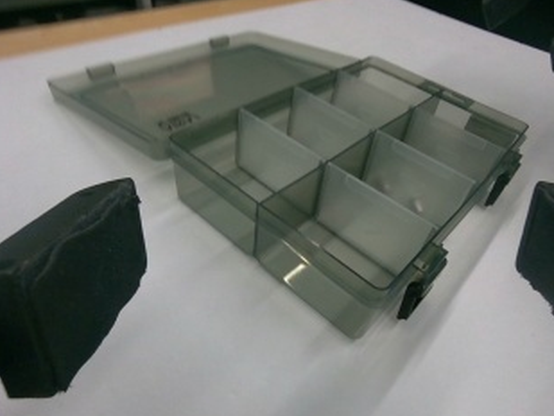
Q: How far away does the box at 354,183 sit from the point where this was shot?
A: 18.9 centimetres
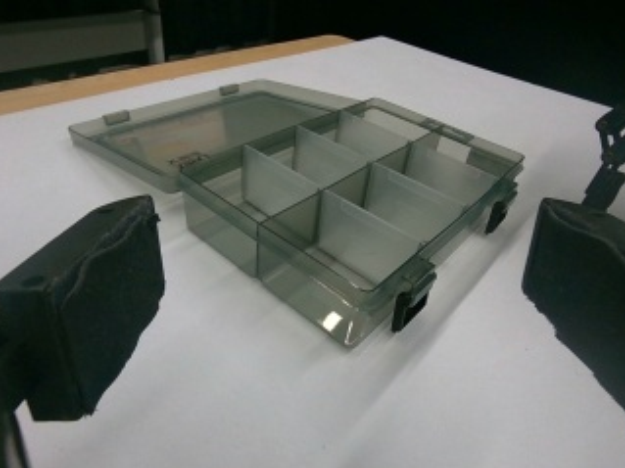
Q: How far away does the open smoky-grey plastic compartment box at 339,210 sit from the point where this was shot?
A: 23.0 centimetres
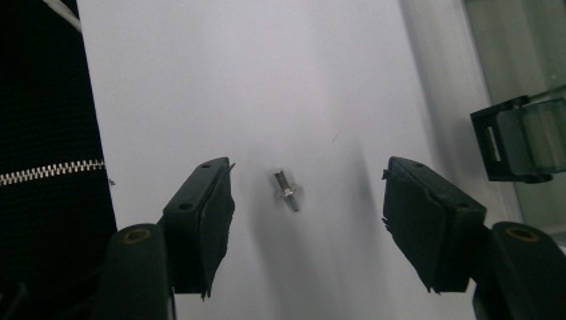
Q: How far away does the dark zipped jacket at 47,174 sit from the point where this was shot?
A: 15.0 centimetres
